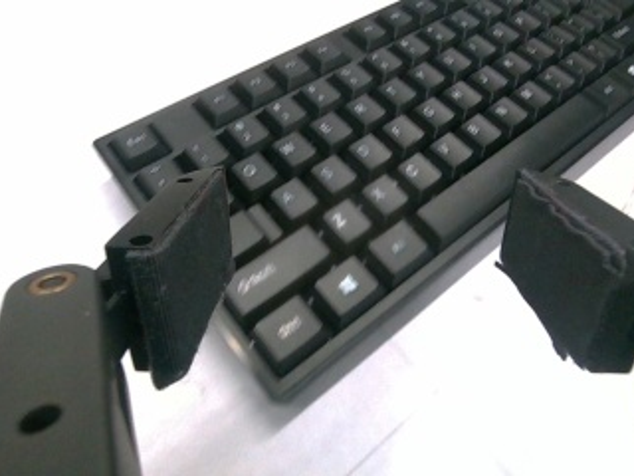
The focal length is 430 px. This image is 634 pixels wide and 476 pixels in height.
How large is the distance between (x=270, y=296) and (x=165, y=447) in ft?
0.18

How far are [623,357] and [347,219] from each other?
9.6cm

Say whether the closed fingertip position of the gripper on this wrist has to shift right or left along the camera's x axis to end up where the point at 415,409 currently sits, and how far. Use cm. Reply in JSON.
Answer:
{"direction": "right", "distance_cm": 2.2}

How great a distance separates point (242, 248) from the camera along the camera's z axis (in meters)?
0.15

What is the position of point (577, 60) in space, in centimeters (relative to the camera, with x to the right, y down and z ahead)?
(12.9, -8.8, 20.6)

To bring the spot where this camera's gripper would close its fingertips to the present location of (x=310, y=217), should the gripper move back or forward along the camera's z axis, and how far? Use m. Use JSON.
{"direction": "forward", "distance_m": 0.052}

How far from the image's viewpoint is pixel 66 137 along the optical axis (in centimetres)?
19.7

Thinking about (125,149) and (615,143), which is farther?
(615,143)

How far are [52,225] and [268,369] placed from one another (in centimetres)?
10.8

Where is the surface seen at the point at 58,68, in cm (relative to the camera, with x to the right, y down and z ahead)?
(-13.0, -8.5, 22.2)

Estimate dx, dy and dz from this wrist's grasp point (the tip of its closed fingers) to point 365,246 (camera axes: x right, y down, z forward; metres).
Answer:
(0.007, 0.008, 0.046)

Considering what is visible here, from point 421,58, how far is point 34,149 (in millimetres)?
180

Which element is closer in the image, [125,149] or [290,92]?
[125,149]

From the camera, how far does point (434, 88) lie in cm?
19.3

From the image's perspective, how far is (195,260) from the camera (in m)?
0.09

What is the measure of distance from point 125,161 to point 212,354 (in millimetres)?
81

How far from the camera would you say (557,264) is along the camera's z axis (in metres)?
0.09

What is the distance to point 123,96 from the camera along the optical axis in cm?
21.2

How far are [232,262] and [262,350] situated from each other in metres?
0.03

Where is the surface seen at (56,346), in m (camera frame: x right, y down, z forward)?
(-0.037, 0.015, 0.062)

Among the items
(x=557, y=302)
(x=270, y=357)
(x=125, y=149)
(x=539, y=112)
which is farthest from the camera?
(x=539, y=112)

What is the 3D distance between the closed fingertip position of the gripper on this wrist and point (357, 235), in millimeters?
46

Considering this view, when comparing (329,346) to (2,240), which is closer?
(329,346)

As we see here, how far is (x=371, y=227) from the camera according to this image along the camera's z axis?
6.12 inches

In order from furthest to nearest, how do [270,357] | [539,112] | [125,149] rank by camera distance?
[539,112], [125,149], [270,357]

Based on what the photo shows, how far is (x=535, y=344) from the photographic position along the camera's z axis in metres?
0.15

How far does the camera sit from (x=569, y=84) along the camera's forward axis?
7.72 inches
